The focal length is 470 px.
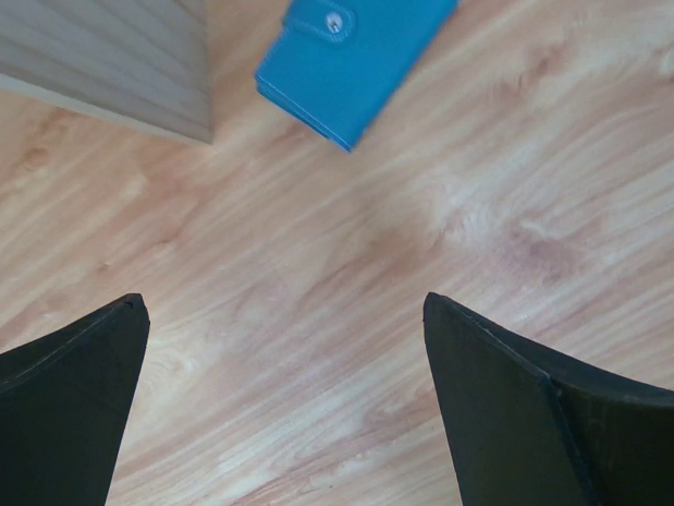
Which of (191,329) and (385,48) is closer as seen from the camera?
(385,48)

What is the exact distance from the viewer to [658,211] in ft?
0.897

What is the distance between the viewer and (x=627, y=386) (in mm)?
85

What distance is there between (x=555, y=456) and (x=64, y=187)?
1.145 ft

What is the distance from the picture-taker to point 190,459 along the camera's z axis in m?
0.326

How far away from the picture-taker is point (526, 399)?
9.0 cm

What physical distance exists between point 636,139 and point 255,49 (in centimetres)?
22.7

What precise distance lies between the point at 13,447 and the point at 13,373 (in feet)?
0.045

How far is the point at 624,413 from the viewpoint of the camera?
0.213 feet

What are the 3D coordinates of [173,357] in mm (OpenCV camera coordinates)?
(-116, 74, 322)

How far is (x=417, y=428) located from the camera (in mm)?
301

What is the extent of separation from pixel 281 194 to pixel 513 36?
0.532ft

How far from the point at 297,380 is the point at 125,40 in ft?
0.729

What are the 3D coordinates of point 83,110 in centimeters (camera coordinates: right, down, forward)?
(-10.9, -6.1, 18.9)

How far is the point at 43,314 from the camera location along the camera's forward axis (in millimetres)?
335

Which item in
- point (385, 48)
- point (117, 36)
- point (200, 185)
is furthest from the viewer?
point (200, 185)

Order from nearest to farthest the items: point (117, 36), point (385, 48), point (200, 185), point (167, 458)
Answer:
point (117, 36), point (385, 48), point (200, 185), point (167, 458)

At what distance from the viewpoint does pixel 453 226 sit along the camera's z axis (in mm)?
289

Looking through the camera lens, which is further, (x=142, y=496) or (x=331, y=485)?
(x=142, y=496)

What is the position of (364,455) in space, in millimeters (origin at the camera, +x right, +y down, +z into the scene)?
(17, 132, 307)

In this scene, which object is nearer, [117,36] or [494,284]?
[117,36]

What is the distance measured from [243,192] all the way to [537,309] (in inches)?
7.61

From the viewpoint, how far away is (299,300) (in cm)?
30.5
